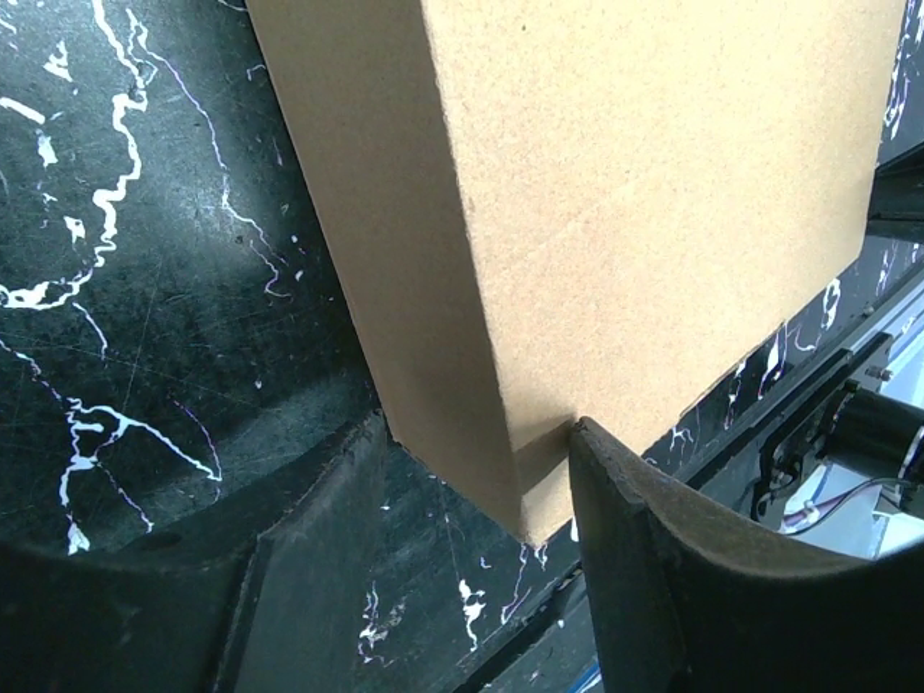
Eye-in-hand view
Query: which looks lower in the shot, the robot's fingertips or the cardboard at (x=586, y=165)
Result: The robot's fingertips.
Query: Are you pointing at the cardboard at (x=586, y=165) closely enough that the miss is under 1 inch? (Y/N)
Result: N.
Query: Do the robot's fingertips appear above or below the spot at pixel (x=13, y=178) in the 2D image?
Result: Below.
